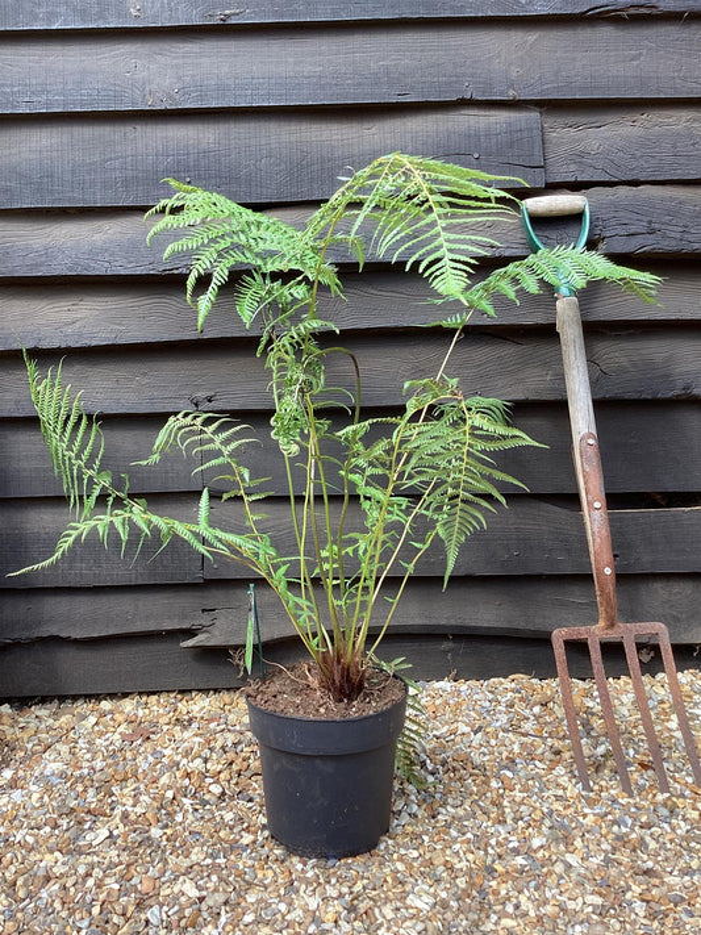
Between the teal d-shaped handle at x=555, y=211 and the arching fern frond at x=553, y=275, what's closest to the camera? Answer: arching fern frond
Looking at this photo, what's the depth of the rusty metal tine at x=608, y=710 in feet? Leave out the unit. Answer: 5.3
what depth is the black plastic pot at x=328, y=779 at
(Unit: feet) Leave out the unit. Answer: 4.8
